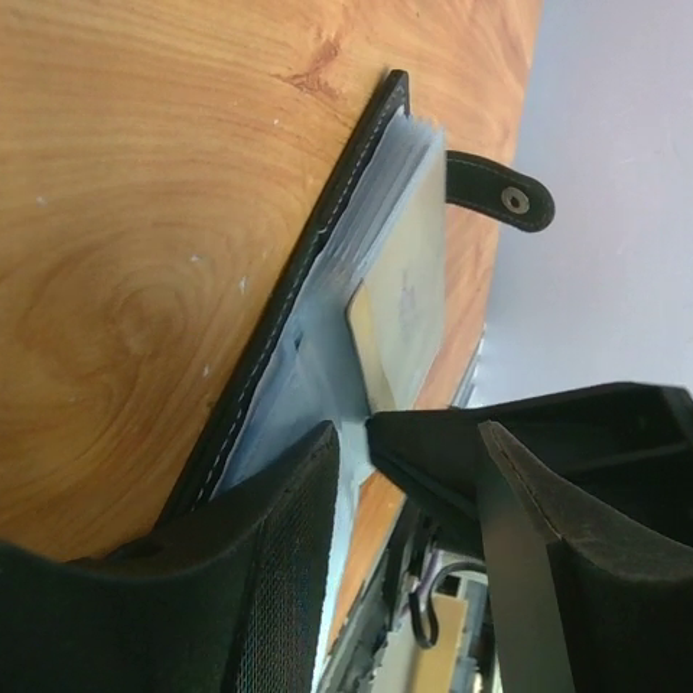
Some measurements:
- Quick one: depth of the gold-yellow plastic card seen at [403, 311]? (Unit: cm) A rough figure will do. Return JSON.
- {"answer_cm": 16}
